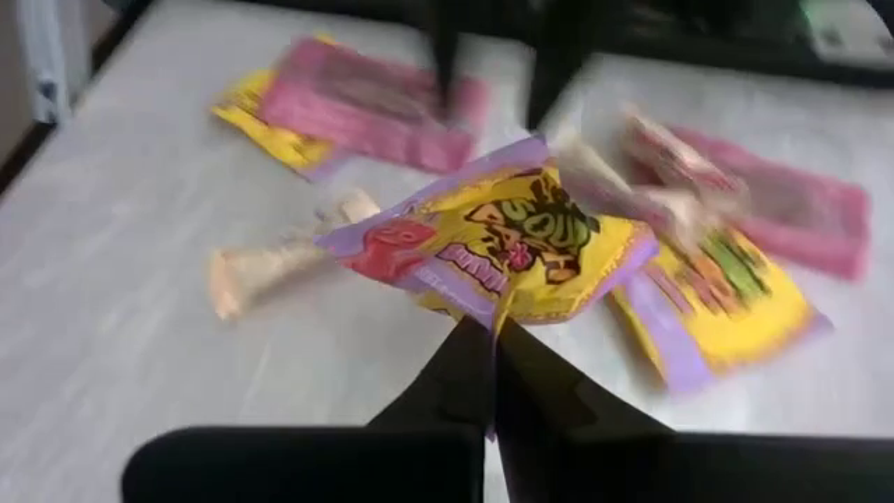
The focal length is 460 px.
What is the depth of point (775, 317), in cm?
19.4
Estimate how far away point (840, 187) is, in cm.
23.3
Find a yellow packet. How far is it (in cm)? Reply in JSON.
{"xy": [715, 308], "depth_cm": 19.0}
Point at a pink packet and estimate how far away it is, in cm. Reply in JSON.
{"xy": [355, 99], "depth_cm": 25.2}
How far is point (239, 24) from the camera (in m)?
0.280
